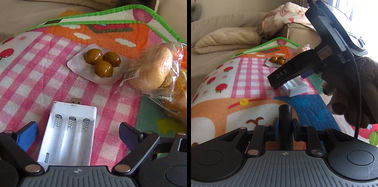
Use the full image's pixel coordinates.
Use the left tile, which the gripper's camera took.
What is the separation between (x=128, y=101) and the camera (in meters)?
0.19

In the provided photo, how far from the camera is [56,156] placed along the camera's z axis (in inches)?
5.22

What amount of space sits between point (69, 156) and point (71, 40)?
193 millimetres

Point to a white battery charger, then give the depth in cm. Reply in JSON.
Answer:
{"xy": [68, 134], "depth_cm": 14.7}

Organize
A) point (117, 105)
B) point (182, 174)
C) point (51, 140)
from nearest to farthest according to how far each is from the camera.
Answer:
point (182, 174)
point (51, 140)
point (117, 105)

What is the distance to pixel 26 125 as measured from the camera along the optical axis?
4.54 inches

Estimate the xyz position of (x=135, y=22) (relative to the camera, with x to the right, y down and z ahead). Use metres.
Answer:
(0.095, -0.152, 0.296)

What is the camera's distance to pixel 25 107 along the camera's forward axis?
165 mm

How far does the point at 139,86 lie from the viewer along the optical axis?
0.17 metres

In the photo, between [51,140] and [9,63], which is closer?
[51,140]

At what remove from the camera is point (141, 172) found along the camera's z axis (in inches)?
2.19

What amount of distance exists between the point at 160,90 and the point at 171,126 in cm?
5.1

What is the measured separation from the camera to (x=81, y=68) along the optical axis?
0.694 ft

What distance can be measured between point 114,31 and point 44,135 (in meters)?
0.23

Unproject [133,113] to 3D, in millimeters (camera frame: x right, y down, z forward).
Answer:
(49, 24, 179)

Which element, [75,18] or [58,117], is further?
[75,18]

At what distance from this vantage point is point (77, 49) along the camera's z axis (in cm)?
23.9

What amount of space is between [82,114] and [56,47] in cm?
13.4
